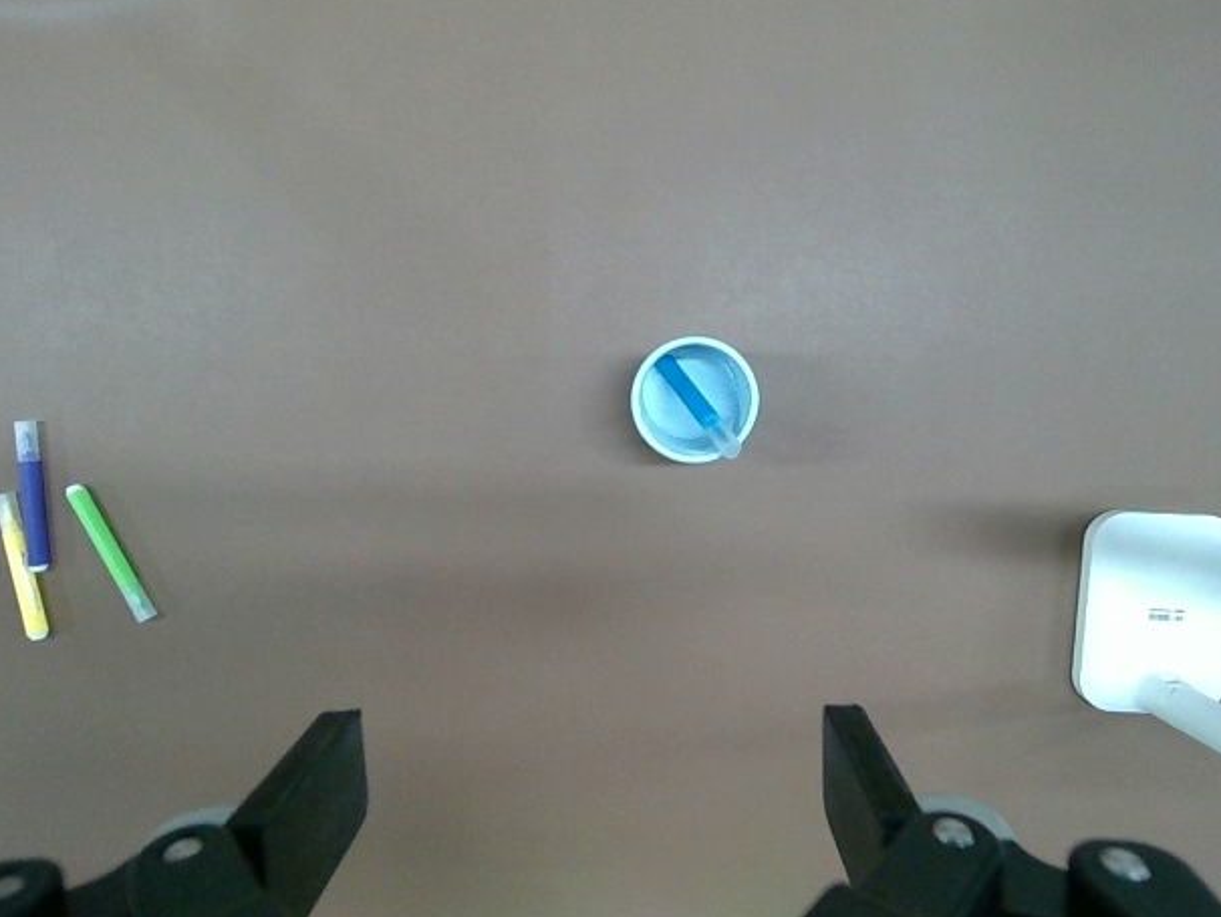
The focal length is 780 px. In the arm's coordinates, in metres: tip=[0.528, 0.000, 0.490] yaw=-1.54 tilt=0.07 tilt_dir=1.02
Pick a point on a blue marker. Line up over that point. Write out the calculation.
Blue marker: pixel (728, 446)
Going straight down, the gripper lands at: (664, 467)
Offset right in the picture ~ 0.049 m
Offset up in the picture ~ 0.026 m
Picture right, in the arm's axes = (cos(yaw), sin(yaw)) = (cos(-1.54), sin(-1.54)) = (0.031, -1.000)
Picture up, in the arm's axes = (-sin(yaw), cos(yaw)) = (1.000, 0.031)
Move = offset right * picture right + offset up * picture up = 0.049 * (0.031, -1.000) + 0.026 * (1.000, 0.031) = (0.028, -0.048) m
Goal = tip + move = (0.528, 0.000) + (0.028, -0.048) = (0.556, -0.048) m
Distance to move = sqrt(0.028**2 + (-0.048)**2) = 0.056 m
Lined up before moving (within 0.02 m)? 0.056 >= 0.02, so no
